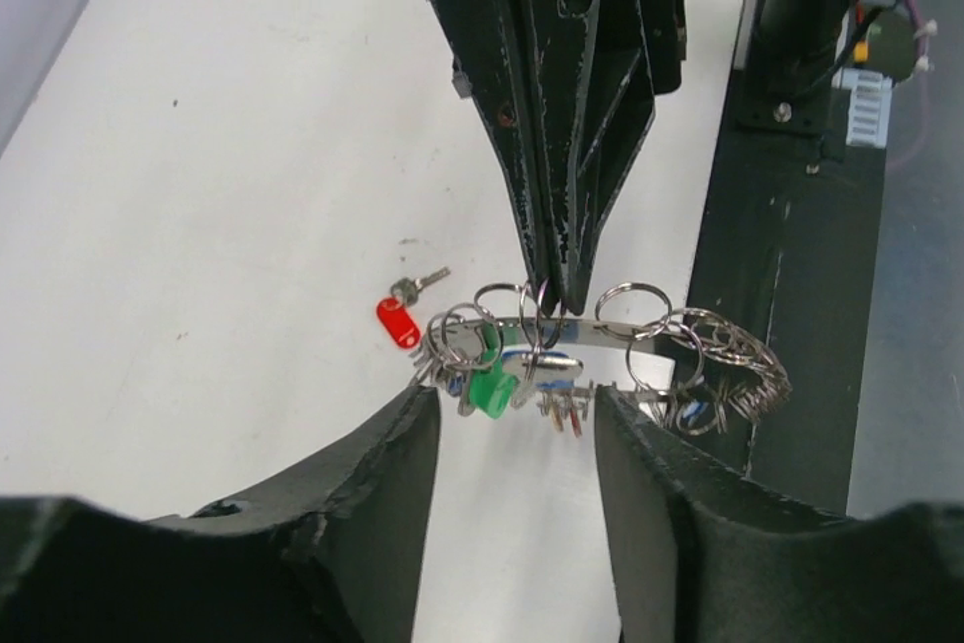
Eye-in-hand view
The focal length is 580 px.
TCP to the red-tagged key at x=392, y=314 along tool axis (inches) ... 9.0
required lateral move for the red-tagged key at x=392, y=314 ... left
